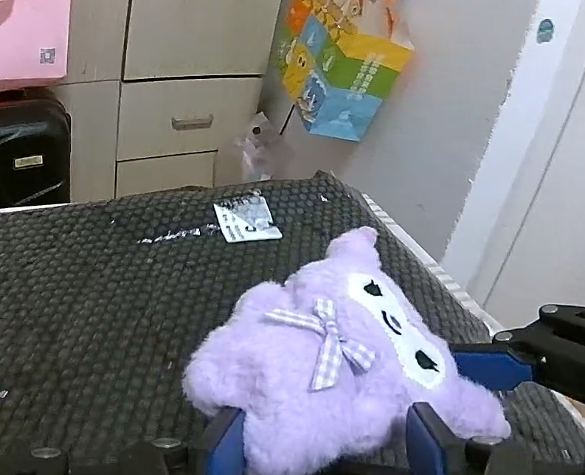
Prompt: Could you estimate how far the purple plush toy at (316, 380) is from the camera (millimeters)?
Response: 151 millimeters

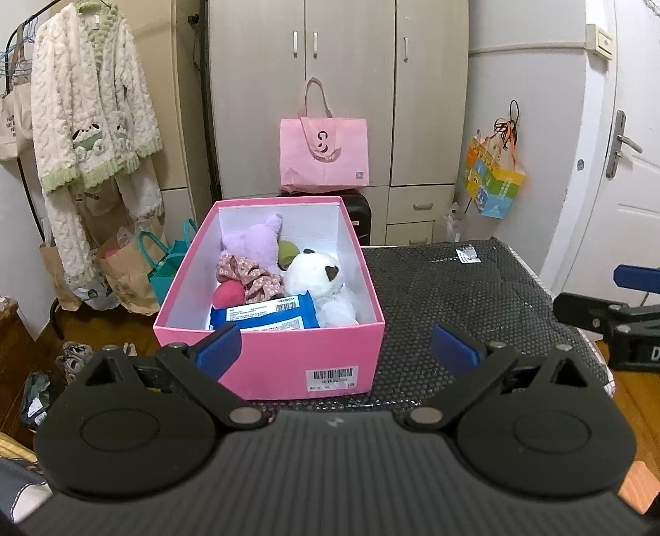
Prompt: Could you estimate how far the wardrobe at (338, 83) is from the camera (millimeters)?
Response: 1018 millimeters

